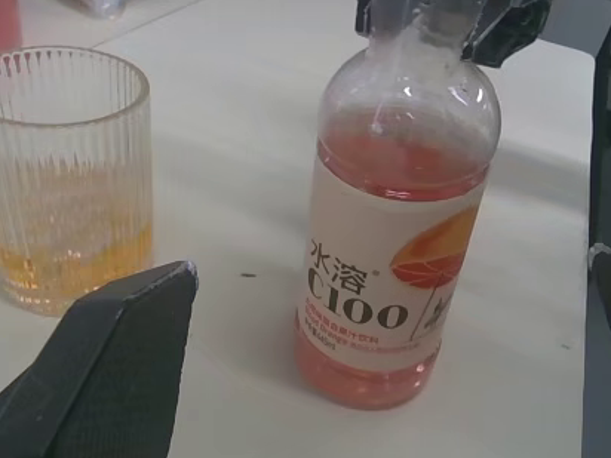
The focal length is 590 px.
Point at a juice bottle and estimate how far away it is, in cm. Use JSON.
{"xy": [408, 116], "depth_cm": 18.1}
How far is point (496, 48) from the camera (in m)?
0.184
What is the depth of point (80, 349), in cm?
6.6
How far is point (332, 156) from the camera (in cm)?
19.1
